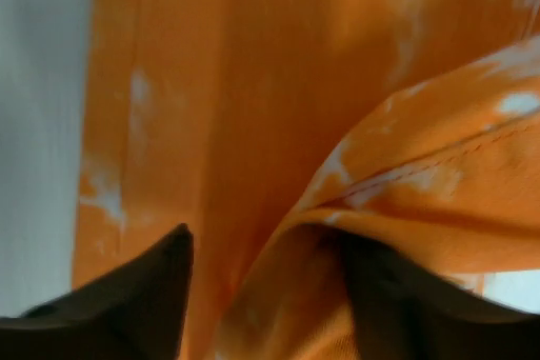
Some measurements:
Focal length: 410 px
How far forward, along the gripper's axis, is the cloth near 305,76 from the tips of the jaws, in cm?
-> 3.1 cm.
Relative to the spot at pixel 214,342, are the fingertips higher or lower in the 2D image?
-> Higher.
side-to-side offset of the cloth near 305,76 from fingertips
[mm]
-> 15 mm to the right.
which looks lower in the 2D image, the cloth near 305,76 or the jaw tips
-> The jaw tips.
